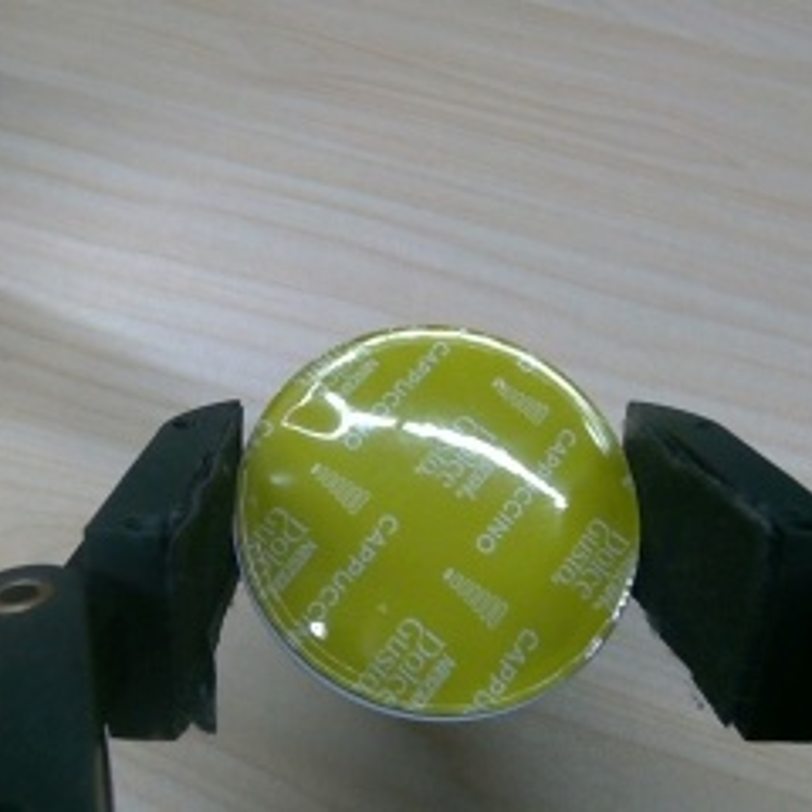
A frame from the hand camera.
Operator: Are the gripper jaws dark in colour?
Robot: Yes, they are dark.
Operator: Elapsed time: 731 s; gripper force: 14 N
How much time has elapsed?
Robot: The elapsed time is 731 s.
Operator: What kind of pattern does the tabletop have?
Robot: A pale wood grain
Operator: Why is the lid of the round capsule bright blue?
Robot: It isn't blue; it's yellow-green.
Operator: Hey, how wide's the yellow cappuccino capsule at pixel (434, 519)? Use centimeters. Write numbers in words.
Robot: five centimetres
